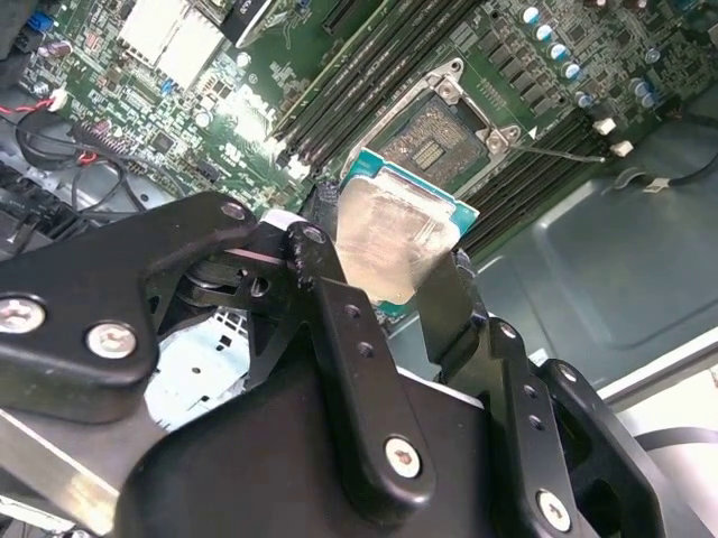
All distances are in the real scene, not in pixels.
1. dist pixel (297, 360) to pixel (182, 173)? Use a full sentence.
distance from pixel (297, 360) to pixel (182, 173) is roughly 25.1cm
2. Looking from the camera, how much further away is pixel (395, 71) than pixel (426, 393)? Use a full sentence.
The additional distance from the camera to pixel (395, 71), beyond pixel (426, 393), is 17.4cm.
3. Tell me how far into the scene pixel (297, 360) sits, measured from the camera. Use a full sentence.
The camera depth at pixel (297, 360) is 8.8cm.
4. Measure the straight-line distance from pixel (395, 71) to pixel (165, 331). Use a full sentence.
The 3D distance between pixel (395, 71) and pixel (165, 331) comes to 22.0cm.
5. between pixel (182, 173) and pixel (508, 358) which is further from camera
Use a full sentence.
Depth comparison of pixel (182, 173) and pixel (508, 358): the farther is pixel (182, 173).
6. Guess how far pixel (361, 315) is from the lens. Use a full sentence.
The camera's distance to pixel (361, 315) comes out to 8.7cm.
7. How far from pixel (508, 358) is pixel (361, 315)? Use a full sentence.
As the crow flies, pixel (361, 315) to pixel (508, 358) is 4.1cm.
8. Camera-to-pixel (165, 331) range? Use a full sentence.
Measured from the camera, pixel (165, 331) is 9.4cm away.
